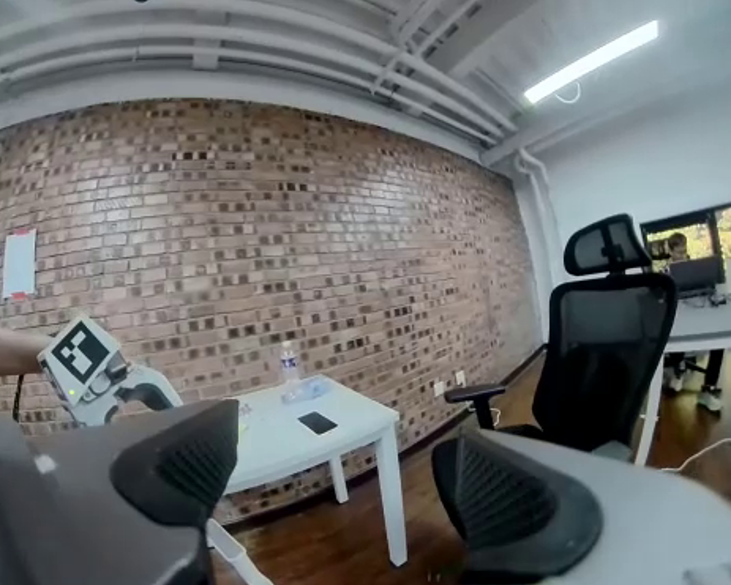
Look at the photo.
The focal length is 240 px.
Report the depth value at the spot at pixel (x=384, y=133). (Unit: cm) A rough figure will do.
162 cm
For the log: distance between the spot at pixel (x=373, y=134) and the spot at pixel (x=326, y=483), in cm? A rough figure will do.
225 cm
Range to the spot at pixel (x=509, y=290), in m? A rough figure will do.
2.32 m
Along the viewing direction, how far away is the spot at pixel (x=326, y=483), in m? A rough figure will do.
1.08 m
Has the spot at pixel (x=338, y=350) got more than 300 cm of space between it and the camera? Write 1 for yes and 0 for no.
0
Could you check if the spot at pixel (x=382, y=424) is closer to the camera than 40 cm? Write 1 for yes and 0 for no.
0
